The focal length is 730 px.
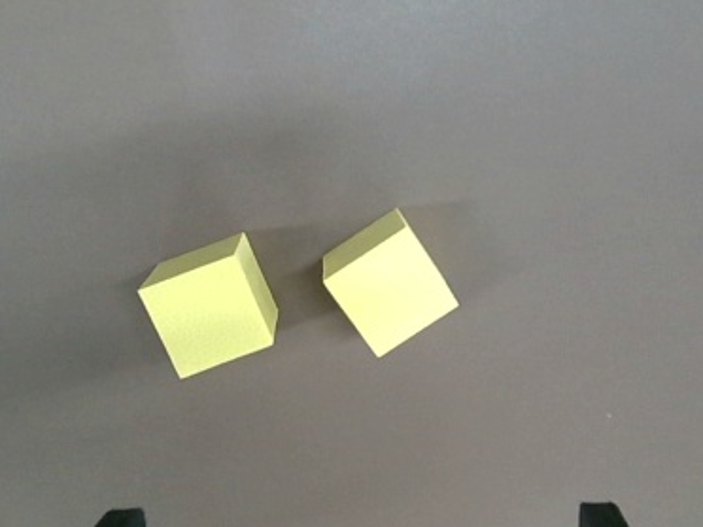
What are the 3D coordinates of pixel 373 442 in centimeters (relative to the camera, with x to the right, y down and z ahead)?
(1.7, 13.1, 53.7)

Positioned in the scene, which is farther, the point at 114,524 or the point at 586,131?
the point at 586,131

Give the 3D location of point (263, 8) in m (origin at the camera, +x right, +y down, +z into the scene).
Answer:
(-0.053, -0.157, 0.453)

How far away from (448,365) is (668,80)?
0.25 m

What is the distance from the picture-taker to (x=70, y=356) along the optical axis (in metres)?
0.51

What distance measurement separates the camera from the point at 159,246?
491 millimetres

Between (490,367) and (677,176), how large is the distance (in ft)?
0.62

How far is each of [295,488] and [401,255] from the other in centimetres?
21.2

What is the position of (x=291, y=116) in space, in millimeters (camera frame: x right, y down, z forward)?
(-37, -94, 471)

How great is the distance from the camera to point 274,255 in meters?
0.50

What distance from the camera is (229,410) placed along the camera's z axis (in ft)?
1.72

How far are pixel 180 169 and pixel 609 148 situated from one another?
0.936ft

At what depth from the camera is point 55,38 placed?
17.87 inches

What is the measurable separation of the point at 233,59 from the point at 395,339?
0.660 ft

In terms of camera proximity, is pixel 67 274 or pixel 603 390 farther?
pixel 603 390

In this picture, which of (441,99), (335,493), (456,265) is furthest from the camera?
(335,493)

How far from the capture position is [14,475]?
53.1 centimetres

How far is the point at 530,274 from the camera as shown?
507mm

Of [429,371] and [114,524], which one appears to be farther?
[429,371]

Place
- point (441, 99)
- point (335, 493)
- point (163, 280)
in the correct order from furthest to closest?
point (335, 493), point (441, 99), point (163, 280)

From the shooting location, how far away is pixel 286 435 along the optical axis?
1.746 ft

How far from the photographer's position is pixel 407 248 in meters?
0.44

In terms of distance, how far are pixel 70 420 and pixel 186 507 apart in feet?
0.34
